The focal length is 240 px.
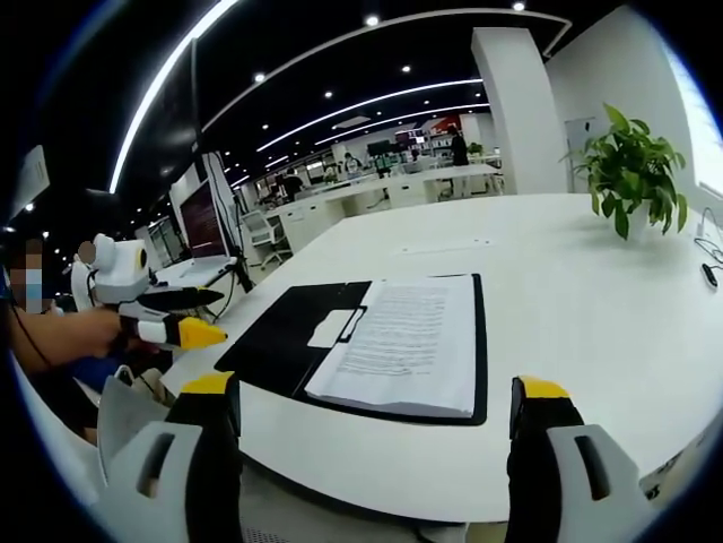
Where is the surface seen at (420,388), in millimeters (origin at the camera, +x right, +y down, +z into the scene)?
(57, 127, 248)

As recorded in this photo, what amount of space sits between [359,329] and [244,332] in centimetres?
29.6

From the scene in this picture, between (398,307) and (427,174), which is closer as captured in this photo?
(398,307)

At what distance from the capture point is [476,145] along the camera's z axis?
452.4cm

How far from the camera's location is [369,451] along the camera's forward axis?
7.98 inches

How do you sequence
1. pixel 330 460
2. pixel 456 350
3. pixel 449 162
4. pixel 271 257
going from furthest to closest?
pixel 449 162 → pixel 271 257 → pixel 456 350 → pixel 330 460

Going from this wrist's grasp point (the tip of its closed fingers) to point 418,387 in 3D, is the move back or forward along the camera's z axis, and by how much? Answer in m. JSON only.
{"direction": "forward", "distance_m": 0.125}

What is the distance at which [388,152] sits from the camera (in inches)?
201.29

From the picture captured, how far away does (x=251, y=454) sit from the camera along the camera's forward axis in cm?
21.2

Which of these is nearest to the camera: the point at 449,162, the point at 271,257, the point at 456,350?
the point at 456,350

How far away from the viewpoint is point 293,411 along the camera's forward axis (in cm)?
27.2

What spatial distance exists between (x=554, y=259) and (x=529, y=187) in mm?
2467

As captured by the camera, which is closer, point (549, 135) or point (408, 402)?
point (408, 402)

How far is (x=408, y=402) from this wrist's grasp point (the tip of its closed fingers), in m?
0.13

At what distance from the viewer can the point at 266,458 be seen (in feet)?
0.68

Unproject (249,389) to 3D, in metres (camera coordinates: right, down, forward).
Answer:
(-0.199, 0.184, 0.323)

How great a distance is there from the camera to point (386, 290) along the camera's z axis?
47.8 centimetres

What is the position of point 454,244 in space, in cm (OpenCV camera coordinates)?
(22.7, -8.7, 61.4)

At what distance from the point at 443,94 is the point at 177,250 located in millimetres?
7750

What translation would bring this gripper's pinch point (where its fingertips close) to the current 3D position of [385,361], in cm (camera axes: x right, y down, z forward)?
(1.6, 5.1, 18.0)

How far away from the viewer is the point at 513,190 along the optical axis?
234.2 centimetres

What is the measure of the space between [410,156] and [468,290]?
4.89 meters

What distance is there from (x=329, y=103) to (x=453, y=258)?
524.6cm

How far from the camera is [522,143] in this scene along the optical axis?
6.389ft

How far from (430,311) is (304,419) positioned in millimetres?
253

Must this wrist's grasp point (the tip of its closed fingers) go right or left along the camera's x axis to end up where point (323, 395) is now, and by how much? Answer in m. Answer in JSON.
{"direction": "left", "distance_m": 0.064}

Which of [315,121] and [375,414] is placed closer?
[375,414]
